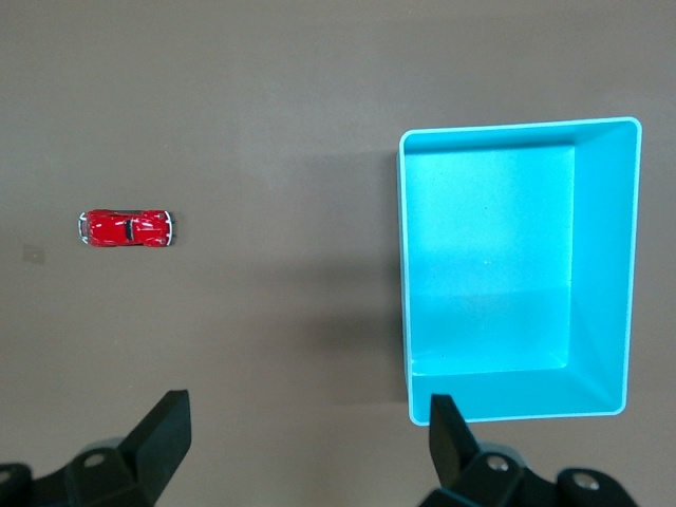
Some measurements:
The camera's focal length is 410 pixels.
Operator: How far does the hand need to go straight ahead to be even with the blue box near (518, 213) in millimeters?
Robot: 358
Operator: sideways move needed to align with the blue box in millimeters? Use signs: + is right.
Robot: +238
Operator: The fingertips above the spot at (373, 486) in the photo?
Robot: yes
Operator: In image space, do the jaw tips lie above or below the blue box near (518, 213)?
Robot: below
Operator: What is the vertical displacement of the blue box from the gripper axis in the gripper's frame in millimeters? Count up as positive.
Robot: +71
